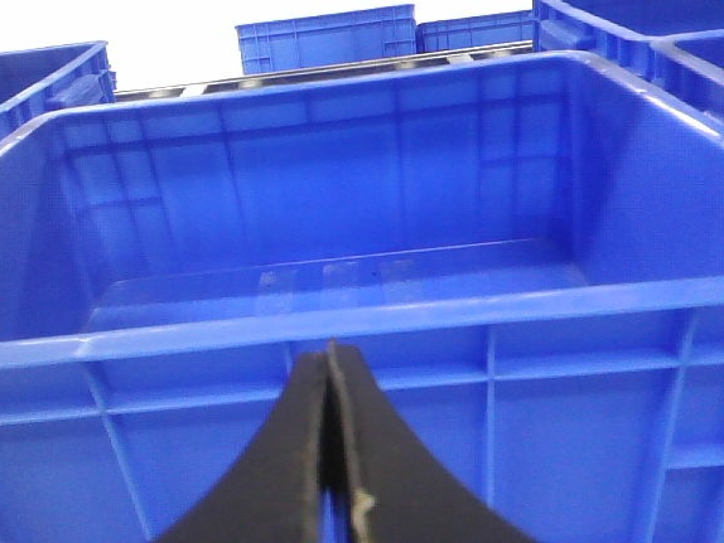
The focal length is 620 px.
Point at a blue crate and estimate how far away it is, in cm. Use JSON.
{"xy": [384, 32], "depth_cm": 151.4}
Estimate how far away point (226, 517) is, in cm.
6.6
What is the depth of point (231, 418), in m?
0.229
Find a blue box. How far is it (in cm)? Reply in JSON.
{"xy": [476, 32], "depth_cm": 186.2}
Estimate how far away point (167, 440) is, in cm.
23.5
